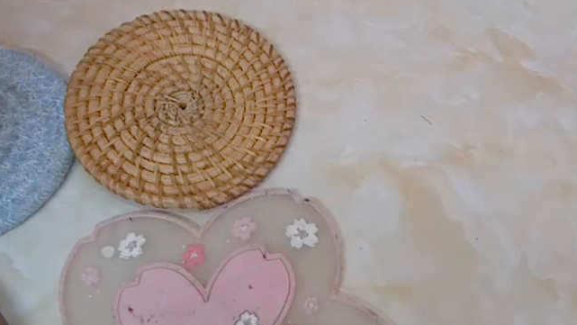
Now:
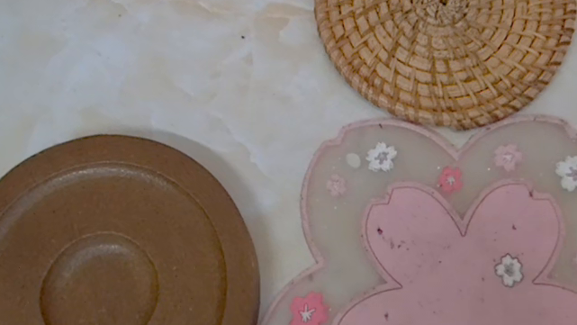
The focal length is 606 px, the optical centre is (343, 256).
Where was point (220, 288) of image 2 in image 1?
out of view
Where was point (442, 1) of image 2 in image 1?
[181, 106]
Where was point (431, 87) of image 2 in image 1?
[173, 177]
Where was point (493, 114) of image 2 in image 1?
[230, 193]
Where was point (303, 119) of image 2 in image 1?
[62, 223]
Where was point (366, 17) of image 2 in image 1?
[113, 125]
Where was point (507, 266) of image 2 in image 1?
[246, 321]
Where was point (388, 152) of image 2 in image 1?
[137, 240]
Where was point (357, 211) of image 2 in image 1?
[112, 295]
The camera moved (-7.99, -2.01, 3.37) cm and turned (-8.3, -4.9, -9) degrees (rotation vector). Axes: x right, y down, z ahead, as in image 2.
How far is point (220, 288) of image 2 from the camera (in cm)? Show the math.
Match in image 1: out of view, so can't triangulate
Estimated depth ~ 21.3 cm
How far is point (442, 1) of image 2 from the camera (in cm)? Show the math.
Match in image 1: (181, 106)
Lens distortion: small, but non-square pixels can throw off triangulation
Estimated depth ~ 25.3 cm
